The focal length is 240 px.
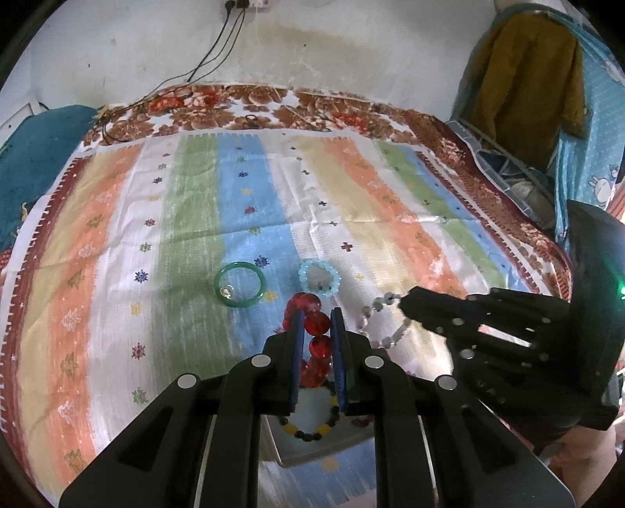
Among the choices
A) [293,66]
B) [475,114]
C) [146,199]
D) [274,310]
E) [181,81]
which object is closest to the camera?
[274,310]

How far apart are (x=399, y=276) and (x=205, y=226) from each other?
0.335 metres

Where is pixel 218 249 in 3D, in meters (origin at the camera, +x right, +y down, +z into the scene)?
(-0.149, -0.014, 0.343)

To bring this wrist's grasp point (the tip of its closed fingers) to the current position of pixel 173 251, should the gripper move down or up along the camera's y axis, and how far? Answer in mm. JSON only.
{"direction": "up", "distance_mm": 45}

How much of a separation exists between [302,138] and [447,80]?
0.949m

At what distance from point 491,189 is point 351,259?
3.010 feet

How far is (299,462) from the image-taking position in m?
0.185

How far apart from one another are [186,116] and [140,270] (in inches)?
22.89

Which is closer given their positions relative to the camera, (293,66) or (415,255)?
(415,255)

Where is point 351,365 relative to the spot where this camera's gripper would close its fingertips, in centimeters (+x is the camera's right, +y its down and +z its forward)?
(1.2, 0.2, -5.4)

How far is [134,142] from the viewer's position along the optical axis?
476mm

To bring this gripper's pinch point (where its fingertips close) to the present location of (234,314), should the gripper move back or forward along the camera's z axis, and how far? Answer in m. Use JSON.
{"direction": "forward", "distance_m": 0.156}

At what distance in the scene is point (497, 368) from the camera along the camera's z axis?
0.084m

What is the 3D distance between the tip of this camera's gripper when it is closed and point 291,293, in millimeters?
199

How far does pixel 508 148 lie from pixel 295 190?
112.5 centimetres

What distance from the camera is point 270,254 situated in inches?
14.14

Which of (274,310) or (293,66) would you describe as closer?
(274,310)

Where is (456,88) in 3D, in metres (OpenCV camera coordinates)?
(0.768, -0.927, 0.901)

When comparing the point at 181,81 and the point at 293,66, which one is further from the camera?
the point at 293,66

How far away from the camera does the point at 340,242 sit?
1.317 feet

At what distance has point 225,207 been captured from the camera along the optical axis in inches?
15.78

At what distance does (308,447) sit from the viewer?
0.199m

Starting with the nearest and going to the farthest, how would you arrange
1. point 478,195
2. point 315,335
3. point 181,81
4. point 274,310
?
point 315,335 → point 274,310 → point 181,81 → point 478,195

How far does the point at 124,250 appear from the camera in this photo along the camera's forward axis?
11.40 inches

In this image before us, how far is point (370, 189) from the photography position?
552mm

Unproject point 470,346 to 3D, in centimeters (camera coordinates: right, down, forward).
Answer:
(8.4, 4.8, 10.6)

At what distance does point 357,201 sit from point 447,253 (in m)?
0.228
